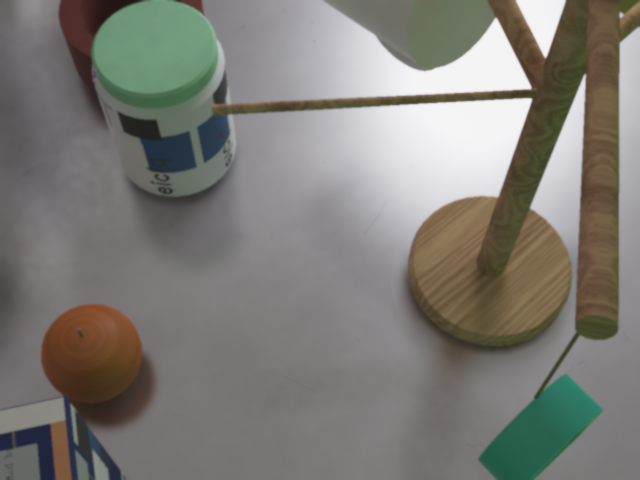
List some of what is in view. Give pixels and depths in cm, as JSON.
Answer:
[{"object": "mug", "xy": [421, 27], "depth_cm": 52.0}]

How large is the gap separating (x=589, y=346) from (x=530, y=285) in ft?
0.184

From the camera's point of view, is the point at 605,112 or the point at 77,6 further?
the point at 77,6

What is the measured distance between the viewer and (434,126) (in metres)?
0.699

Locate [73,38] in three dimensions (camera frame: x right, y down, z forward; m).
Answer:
(-0.181, -0.148, 0.676)

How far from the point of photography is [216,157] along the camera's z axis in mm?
645

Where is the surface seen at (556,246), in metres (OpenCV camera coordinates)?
(0.163, 0.004, 0.635)

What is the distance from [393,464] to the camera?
577 mm

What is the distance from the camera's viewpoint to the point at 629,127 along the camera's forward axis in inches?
27.52

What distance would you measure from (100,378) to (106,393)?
0.56 inches

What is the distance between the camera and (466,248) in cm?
63.4

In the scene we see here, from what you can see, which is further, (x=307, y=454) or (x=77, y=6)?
(x=77, y=6)

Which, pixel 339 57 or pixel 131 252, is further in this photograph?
pixel 339 57

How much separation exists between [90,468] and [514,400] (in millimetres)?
277

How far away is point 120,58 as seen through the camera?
0.576 meters

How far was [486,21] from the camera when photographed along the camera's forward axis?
22.04 inches

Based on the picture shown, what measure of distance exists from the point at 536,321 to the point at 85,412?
300mm

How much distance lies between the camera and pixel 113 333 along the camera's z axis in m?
0.561
